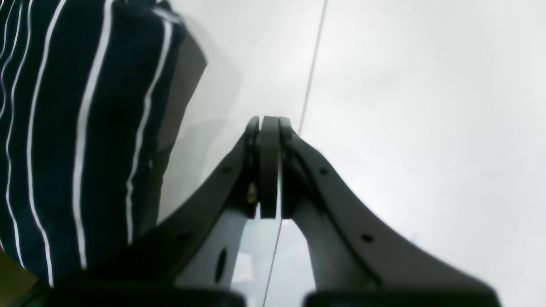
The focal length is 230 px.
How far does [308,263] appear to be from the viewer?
0.18 metres

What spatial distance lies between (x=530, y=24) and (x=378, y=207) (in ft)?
0.44

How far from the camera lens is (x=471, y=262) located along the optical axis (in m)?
0.16

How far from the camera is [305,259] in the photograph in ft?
0.58

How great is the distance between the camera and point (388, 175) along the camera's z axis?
0.15m

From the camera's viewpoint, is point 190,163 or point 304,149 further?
point 190,163

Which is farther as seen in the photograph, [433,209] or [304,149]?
[433,209]

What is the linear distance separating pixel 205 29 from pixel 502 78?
0.589 feet

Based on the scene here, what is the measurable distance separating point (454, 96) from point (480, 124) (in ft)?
0.08

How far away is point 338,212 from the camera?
0.07 m

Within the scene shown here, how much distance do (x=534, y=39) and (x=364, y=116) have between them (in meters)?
0.10

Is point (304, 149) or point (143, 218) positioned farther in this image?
point (143, 218)

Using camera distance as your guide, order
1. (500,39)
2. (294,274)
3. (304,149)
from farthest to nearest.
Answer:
(294,274) > (500,39) > (304,149)

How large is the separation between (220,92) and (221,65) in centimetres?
1.7

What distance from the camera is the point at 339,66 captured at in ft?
0.47

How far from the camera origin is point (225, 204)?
0.07 meters

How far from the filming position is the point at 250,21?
14.3 centimetres

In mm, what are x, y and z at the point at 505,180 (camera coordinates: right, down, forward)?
(146, 17, 145)

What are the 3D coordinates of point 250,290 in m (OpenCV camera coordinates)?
(-0.019, 0.111, 0.189)

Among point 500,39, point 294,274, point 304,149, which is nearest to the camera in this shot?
point 304,149

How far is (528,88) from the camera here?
0.13 m

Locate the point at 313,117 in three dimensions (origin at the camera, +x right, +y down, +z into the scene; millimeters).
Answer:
(26, -24, 152)
